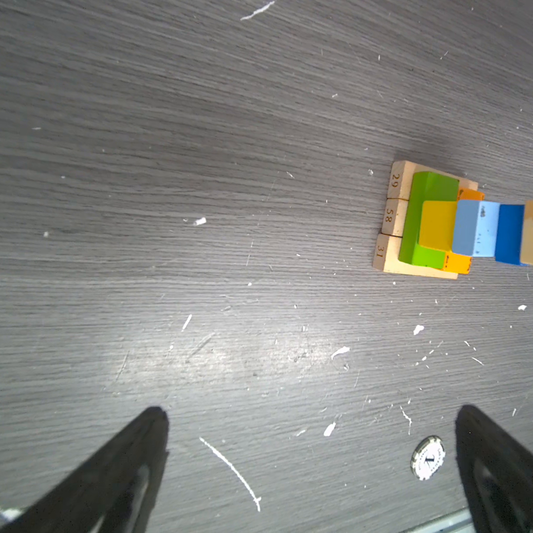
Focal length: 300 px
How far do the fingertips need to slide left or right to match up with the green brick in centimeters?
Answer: 9.0 right
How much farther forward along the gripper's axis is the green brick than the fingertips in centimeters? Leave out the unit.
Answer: 13.8
